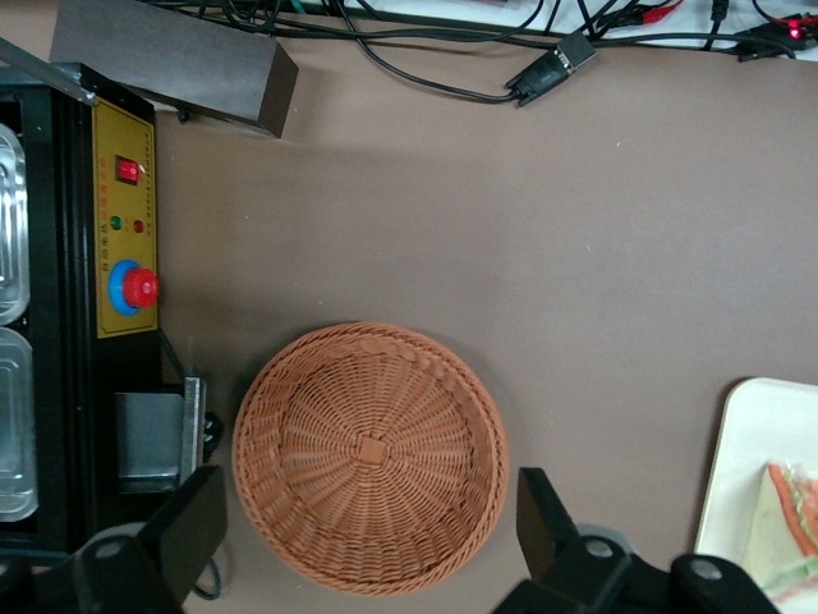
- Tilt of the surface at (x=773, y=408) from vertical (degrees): 89 degrees
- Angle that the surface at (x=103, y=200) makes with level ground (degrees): 90 degrees
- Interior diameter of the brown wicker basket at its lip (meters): 0.27 m
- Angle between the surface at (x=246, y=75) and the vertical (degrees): 89 degrees
